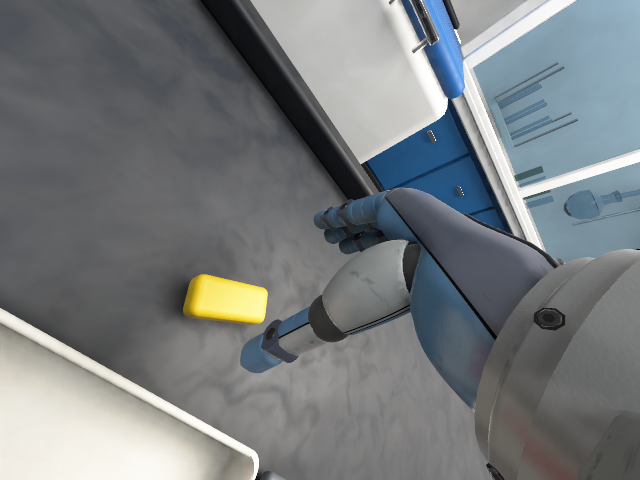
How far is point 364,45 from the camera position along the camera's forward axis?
3.664ft

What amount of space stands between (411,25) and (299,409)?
1.420 meters

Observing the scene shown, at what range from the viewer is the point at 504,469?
42 millimetres

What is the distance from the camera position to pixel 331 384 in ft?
0.852

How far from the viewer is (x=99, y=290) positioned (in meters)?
0.151

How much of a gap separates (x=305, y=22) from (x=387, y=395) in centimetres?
145.3

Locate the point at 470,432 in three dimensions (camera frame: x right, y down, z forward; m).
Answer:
(0.279, 0.357, 0.464)

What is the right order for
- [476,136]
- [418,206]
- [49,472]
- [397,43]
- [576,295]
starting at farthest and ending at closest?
[476,136]
[397,43]
[49,472]
[418,206]
[576,295]

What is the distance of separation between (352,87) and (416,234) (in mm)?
1394

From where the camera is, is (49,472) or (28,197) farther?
(28,197)

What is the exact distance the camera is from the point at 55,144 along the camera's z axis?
15.5cm

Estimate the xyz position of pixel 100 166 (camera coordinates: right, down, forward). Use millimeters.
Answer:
(-148, -50, 169)

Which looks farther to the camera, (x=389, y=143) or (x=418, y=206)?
(x=389, y=143)

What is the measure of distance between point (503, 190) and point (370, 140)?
123.4 centimetres

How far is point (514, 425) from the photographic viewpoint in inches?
1.58

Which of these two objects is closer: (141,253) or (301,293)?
(141,253)

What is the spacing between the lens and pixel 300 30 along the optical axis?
3.828ft

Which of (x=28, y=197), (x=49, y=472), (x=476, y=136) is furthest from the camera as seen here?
(x=476, y=136)

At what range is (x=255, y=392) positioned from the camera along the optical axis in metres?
0.202

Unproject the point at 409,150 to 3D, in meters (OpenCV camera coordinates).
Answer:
(0.717, -0.717, 2.003)

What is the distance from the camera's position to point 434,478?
0.344 meters

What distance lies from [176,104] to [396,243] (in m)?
0.239

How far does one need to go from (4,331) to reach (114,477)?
9.4 cm
